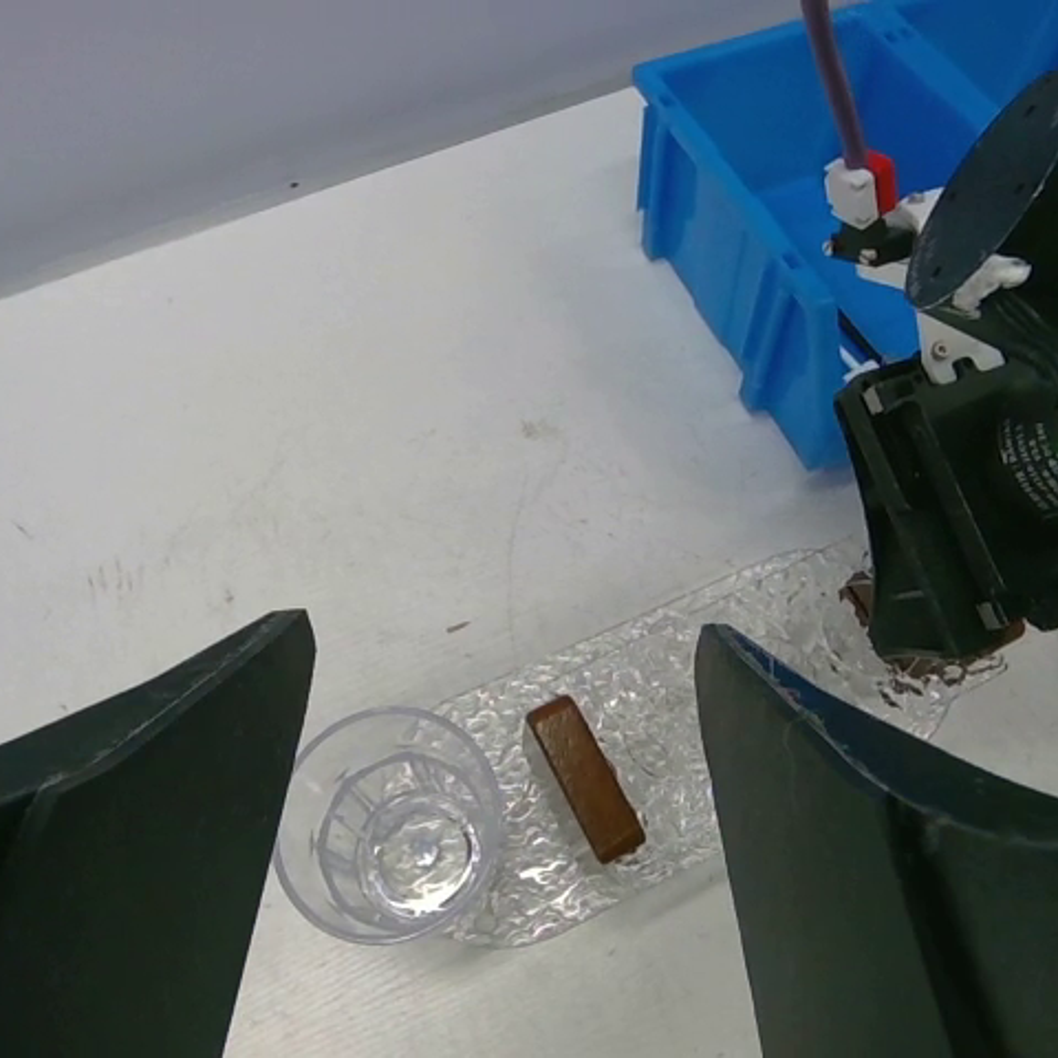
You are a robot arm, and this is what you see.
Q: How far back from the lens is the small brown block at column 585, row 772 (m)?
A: The small brown block at column 585, row 772 sits about 0.303 m away.
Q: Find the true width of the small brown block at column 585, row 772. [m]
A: 0.019 m, roughly.
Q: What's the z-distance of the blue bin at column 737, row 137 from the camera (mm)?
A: Roughly 541 mm.
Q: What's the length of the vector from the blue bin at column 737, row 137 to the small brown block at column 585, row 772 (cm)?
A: 42.4 cm
